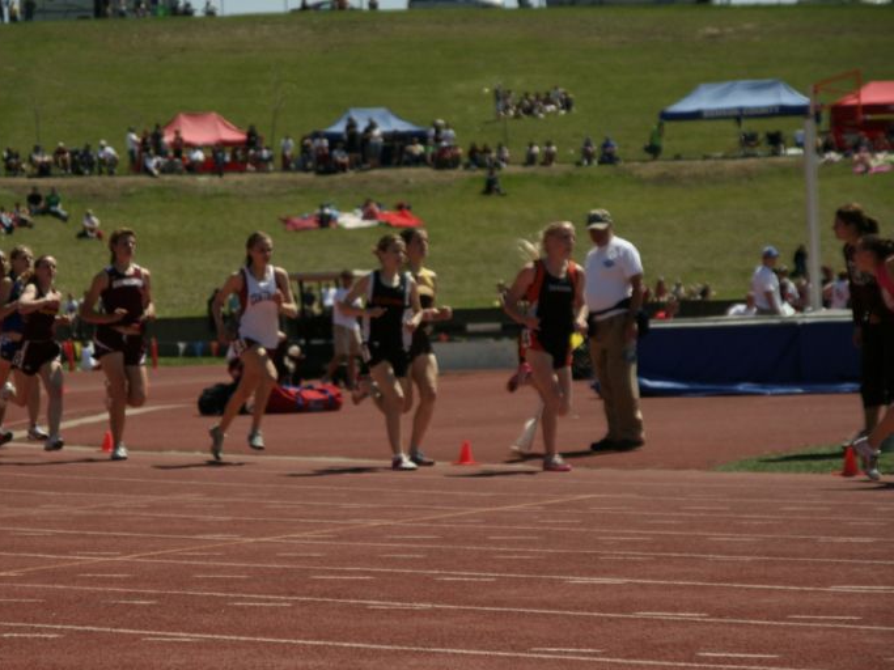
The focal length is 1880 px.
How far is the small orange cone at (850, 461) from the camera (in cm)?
1403.1
